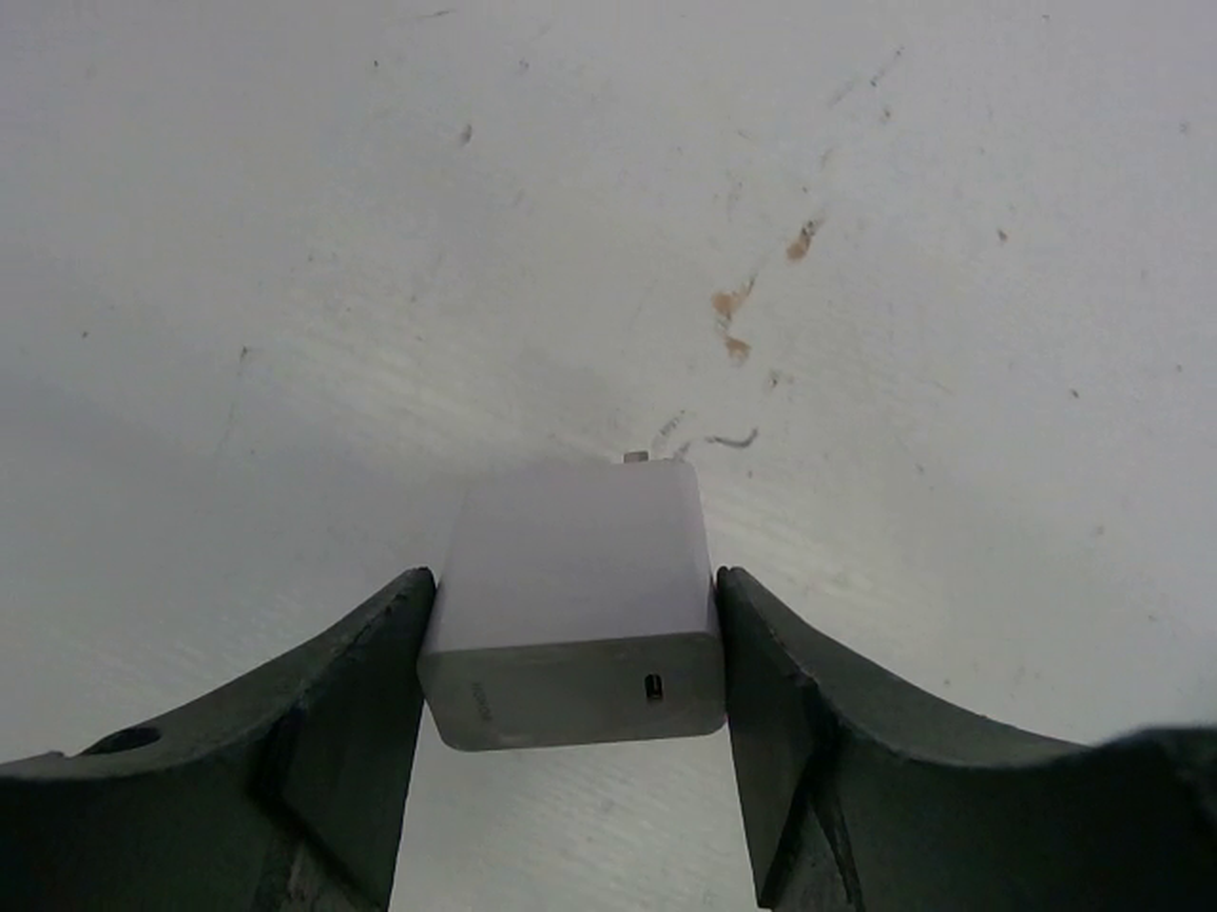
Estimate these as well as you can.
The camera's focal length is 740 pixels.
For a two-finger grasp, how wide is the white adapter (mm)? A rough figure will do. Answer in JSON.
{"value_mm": 50}
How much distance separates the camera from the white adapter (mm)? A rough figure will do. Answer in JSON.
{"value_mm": 125}
